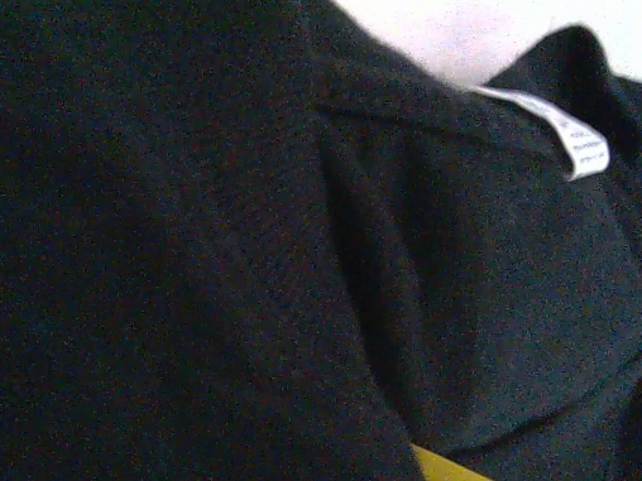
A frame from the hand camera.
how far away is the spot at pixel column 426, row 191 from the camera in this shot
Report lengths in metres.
0.131 metres

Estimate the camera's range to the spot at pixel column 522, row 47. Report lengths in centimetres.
20.2 centimetres

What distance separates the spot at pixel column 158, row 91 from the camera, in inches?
3.3 inches

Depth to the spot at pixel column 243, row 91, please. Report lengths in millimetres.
92 millimetres

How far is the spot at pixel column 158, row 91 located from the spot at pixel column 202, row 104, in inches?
0.3 inches

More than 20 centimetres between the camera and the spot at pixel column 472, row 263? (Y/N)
N

